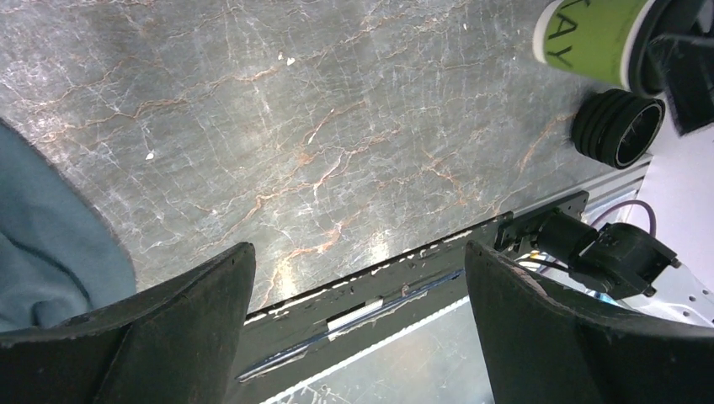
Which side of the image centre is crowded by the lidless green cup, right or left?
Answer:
Right.
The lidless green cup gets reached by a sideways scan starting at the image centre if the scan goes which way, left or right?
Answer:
Right.
